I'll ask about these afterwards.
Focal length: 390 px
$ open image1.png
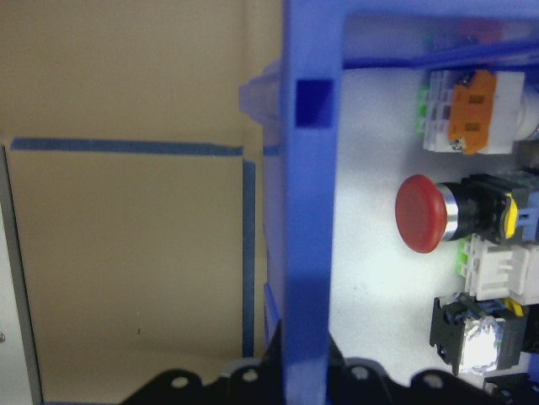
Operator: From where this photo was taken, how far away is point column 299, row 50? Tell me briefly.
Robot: 86 mm from the camera.
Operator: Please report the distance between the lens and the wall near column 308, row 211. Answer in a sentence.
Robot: I'd estimate 94 mm.
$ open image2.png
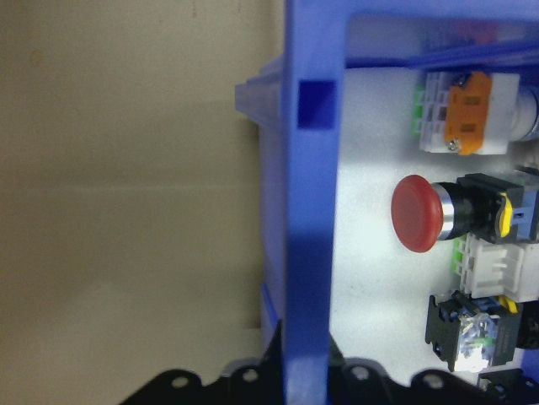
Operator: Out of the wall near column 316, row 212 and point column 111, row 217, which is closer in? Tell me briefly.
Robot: The wall near column 316, row 212.
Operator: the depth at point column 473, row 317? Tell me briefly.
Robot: Estimated at 237 mm.
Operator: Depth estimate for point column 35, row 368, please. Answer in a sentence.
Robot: I'd estimate 271 mm.
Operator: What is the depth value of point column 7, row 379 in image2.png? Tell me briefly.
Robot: Close to 271 mm.
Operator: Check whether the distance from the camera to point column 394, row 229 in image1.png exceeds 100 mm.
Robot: Yes
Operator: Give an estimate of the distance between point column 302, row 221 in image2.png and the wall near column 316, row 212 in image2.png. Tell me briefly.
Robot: Somewhere around 4 mm.
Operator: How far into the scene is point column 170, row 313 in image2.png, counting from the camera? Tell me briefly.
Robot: 272 mm or so.
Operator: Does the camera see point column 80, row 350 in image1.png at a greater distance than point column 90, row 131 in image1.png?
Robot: Yes
